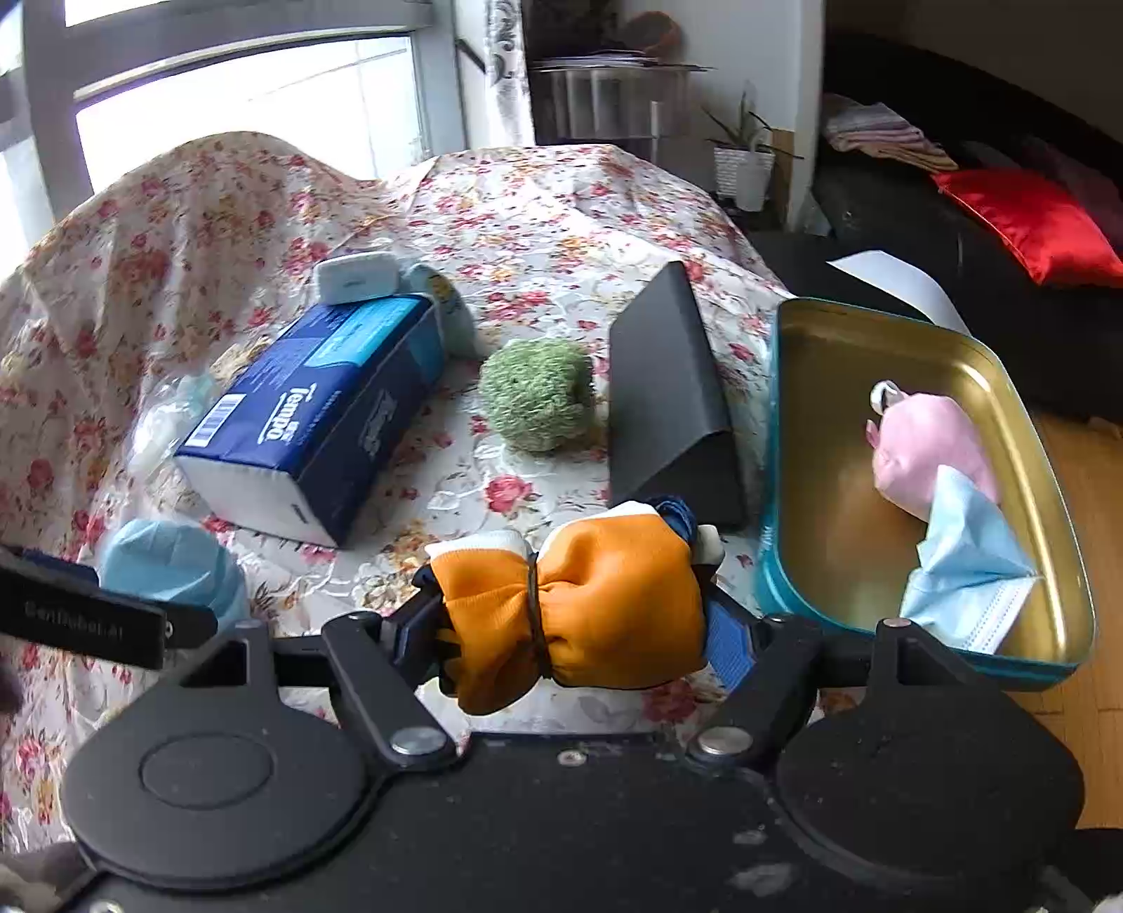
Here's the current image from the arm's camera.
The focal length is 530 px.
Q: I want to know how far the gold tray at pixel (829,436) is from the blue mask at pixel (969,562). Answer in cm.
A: 13.6
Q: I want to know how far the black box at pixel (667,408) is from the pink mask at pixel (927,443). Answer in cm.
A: 13.8
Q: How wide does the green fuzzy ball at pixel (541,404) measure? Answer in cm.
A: 5.5
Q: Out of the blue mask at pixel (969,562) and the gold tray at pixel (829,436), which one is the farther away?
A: gold tray
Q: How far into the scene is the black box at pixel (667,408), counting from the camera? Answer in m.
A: 0.223
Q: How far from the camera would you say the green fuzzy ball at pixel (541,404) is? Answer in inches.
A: 9.4
